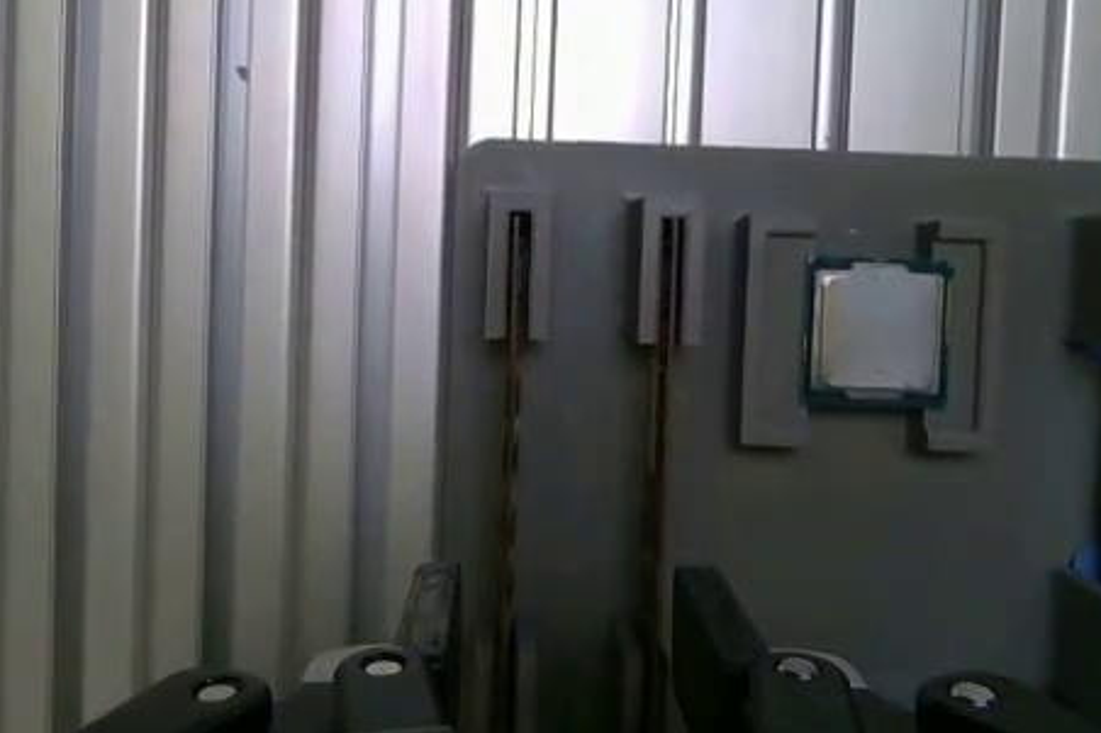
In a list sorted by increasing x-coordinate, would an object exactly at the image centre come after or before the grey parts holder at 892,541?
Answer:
before
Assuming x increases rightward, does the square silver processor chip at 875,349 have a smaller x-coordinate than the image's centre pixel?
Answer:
no
